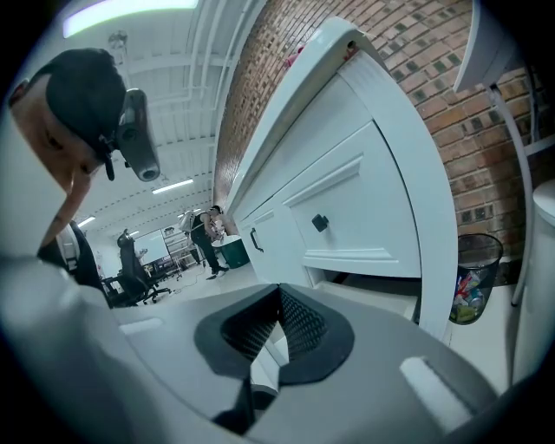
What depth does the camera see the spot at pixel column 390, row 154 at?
about 4.7in

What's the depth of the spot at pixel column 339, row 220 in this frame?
about 8.8in

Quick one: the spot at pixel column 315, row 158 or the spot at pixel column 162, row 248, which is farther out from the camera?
the spot at pixel column 162, row 248

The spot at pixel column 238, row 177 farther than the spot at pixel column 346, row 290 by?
about 6.7in

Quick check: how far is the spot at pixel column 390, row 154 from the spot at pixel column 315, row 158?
about 4.9in

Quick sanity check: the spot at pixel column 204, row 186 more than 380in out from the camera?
no

